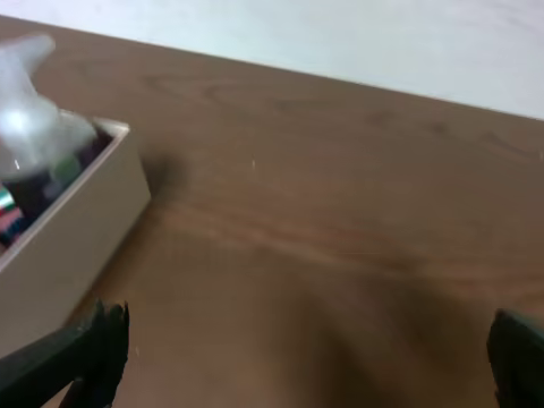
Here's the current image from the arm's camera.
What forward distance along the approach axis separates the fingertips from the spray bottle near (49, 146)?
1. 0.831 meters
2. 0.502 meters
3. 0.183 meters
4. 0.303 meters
3. 0.183 meters
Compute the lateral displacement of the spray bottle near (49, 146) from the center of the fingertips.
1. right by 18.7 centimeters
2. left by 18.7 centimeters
2. left by 18.7 centimeters
